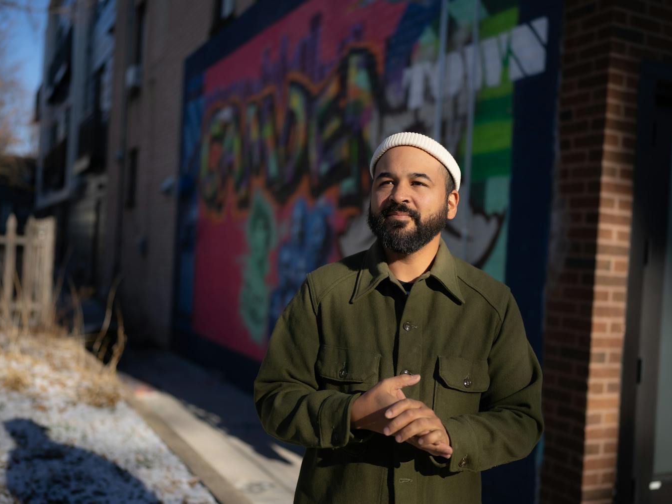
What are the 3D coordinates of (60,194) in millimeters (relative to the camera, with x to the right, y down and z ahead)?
(-10398, -2166, 23922)

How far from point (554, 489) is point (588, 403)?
55 centimetres

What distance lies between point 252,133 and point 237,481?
4902 mm

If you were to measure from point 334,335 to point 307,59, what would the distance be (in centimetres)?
570

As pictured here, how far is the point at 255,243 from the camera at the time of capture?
8022 millimetres

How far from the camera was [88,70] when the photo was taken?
2016cm

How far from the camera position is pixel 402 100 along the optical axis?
5.12 m

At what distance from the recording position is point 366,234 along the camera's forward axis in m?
5.50

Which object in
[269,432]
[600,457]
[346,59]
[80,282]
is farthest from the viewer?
[80,282]

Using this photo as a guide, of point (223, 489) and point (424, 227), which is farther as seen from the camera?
point (223, 489)

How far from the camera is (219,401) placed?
7064 mm

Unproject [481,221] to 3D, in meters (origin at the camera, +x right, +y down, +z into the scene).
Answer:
(0.97, -0.20, 4.21)

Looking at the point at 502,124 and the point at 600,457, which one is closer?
the point at 600,457

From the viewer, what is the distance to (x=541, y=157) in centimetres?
373

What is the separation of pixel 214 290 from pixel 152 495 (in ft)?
18.2

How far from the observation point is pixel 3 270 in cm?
894

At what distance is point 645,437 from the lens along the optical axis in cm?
356

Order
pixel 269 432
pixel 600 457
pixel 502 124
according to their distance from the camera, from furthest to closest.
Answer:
pixel 502 124, pixel 600 457, pixel 269 432

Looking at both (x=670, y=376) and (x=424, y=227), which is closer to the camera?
(x=424, y=227)

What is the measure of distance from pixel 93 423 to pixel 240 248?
3.96 metres

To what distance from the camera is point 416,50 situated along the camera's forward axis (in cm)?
497

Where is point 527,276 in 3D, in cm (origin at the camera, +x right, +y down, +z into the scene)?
(114, 14, 379)

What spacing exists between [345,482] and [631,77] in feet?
9.23
